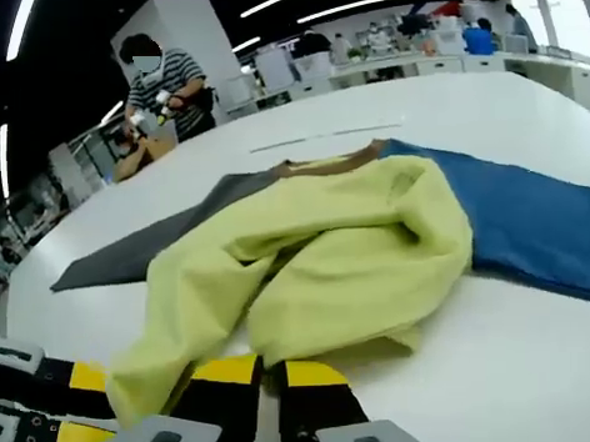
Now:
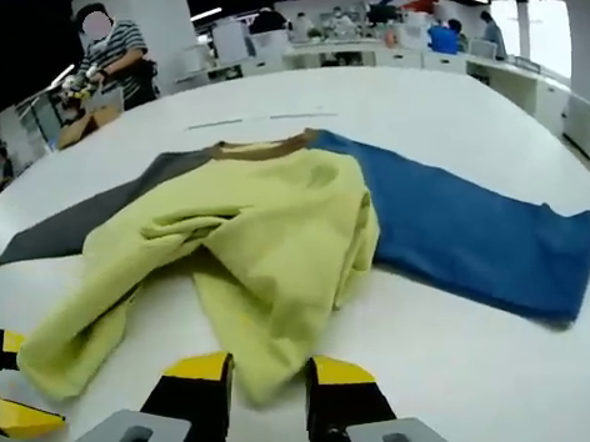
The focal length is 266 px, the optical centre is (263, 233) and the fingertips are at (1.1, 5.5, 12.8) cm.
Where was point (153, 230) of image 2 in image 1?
[223, 251]
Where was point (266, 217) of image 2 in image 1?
[349, 230]
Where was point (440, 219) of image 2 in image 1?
[526, 215]
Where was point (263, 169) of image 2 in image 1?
[337, 182]
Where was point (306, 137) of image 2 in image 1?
[376, 148]
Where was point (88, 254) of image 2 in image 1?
[152, 279]
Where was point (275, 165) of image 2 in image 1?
[350, 177]
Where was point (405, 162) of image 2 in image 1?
[480, 163]
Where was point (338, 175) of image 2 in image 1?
[418, 180]
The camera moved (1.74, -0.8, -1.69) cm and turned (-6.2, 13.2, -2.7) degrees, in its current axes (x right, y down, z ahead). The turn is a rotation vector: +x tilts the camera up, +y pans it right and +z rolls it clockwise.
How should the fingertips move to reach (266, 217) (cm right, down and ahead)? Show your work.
In image 1: (349, 230)
Lens distortion: too large to triangulate
Estimated depth ≈ 15.0 cm
Right of the camera = (x - centre x) × depth / focal length = (266 - 263) × 15.0 / 266 = 0.2 cm
Down from the camera = (y - centre y) × depth / focal length = (217 - 233) × 15.0 / 266 = -0.9 cm
From the fingertips = (right, down, depth) - fingertips = (0.2, -0.9, 15.0) - (1.1, 5.5, 12.8) = (-0.9, -6.4, 2.2) cm
Between the fingers? no
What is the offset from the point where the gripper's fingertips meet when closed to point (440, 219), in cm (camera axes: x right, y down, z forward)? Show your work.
In image 1: (526, 215)
Lens distortion: too large to triangulate
Estimated depth ≈ 16.7 cm
Right of the camera ≈ 13.2 cm
Down from the camera ≈ -1.1 cm
From the fingertips = (right, down, depth) - fingertips = (13.2, -1.1, 16.7) - (1.1, 5.5, 12.8) = (12.1, -6.6, 3.9) cm
Between the fingers? no
